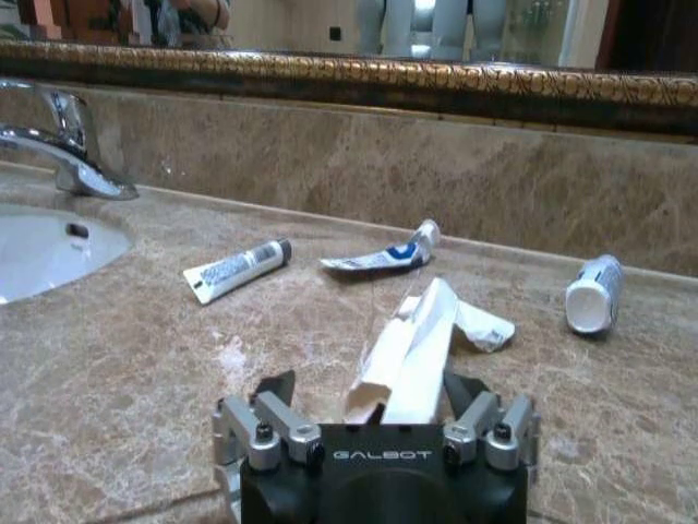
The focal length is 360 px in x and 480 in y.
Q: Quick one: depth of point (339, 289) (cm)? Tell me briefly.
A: Maybe 36.0 centimeters.
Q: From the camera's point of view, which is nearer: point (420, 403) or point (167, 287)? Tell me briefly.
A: Point (420, 403), by the look of it.
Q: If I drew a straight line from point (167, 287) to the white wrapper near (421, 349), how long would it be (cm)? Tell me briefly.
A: Approximately 24.6 centimeters.
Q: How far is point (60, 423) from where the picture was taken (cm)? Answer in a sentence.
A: It's roughly 19.7 centimeters from the lens.
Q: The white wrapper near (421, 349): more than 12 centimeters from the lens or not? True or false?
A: True.
